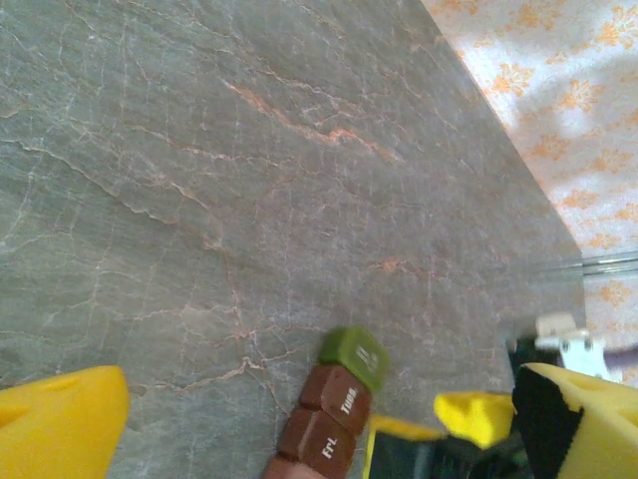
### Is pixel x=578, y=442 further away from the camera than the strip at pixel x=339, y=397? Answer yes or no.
No

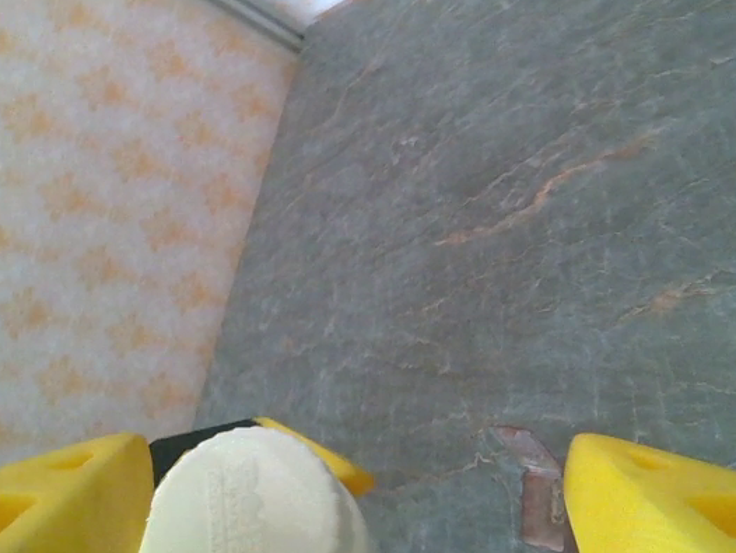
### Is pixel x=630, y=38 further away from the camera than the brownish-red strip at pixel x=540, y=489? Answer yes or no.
Yes

